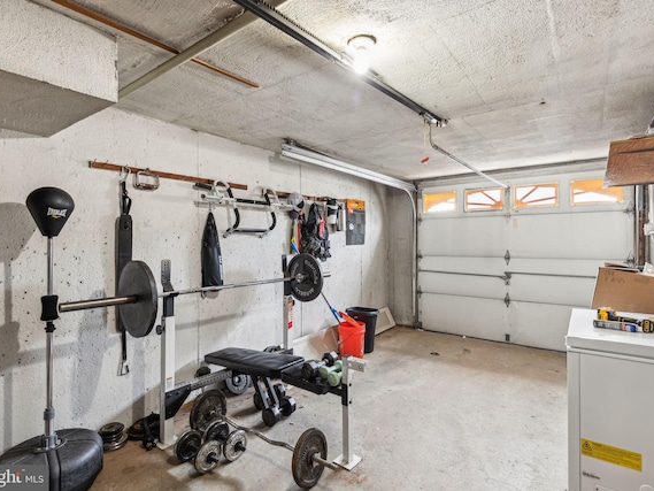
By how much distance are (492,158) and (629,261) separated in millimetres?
2022

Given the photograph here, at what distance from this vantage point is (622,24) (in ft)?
4.86

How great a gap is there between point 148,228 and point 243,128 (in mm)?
1135

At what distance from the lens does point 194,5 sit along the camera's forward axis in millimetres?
1427

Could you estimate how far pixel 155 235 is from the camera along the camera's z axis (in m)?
2.81

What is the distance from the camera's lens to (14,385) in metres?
2.13

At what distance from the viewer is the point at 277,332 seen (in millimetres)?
3793

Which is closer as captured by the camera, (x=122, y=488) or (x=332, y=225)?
(x=122, y=488)

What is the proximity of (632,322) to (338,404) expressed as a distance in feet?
7.33

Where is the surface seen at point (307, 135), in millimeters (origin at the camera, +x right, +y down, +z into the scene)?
(-175, -1014, 3178)

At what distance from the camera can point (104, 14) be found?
4.87 ft

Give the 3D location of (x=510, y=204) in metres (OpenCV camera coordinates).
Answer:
(2.59, -0.58, 4.77)

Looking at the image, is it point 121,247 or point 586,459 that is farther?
point 121,247

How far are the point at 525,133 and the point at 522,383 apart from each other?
2.44 metres

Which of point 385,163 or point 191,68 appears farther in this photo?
point 385,163

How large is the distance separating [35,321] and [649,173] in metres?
4.36

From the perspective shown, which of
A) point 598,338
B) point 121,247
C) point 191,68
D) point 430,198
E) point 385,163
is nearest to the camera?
point 598,338

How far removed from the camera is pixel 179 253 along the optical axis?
9.72 feet

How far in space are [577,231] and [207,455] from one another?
184 inches

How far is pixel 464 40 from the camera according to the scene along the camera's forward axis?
5.39 feet

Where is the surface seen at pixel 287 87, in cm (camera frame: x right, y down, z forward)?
(-25, -100, 220)

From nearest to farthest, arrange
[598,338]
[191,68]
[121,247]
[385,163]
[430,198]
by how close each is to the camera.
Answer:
[598,338], [191,68], [121,247], [385,163], [430,198]

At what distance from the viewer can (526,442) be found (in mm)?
2424
